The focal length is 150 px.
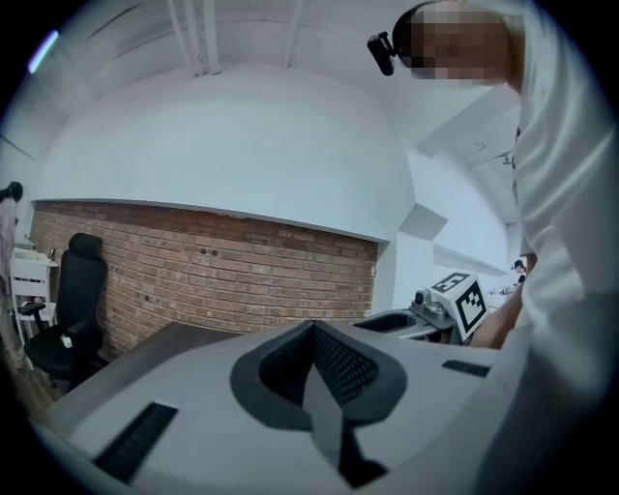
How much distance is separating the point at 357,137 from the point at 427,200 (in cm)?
67.7

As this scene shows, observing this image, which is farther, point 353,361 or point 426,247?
point 426,247

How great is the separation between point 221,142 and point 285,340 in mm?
1045

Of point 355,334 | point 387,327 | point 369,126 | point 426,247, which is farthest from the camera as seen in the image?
point 369,126

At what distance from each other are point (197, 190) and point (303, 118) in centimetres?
84.0

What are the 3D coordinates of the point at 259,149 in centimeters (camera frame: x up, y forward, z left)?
(57.8, 72.9, 29.3)

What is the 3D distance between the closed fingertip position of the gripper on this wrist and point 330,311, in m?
0.865

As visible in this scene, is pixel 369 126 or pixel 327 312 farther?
pixel 369 126

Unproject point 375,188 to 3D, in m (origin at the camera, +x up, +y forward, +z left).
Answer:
(0.413, 0.902, -0.446)

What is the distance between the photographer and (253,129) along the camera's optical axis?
0.731 m

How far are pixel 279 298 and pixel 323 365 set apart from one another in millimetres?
782

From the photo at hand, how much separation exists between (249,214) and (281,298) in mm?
507

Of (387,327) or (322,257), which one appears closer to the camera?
(387,327)

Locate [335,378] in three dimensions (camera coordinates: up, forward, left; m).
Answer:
(-0.085, 0.076, -0.016)

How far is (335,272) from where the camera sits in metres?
0.921

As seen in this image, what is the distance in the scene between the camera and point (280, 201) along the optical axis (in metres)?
0.732

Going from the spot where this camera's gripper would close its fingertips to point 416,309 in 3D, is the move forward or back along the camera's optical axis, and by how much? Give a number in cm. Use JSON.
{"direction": "forward", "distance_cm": 8.5}

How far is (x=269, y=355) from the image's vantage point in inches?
2.51

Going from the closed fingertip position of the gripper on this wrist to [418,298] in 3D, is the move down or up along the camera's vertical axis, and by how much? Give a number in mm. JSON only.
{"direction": "down", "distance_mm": 27}

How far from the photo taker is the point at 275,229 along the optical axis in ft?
2.794

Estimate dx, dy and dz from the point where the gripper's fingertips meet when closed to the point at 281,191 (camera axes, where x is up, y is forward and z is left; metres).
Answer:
(0.356, 0.630, 0.158)

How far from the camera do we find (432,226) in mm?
843

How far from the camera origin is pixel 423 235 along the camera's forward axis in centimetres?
89.6

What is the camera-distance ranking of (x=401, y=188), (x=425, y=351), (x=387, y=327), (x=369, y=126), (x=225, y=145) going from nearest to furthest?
(x=425, y=351) → (x=387, y=327) → (x=225, y=145) → (x=401, y=188) → (x=369, y=126)

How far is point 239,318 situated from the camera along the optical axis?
2.462ft

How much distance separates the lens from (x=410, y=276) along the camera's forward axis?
84.0 centimetres

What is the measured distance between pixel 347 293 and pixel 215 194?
0.978 metres
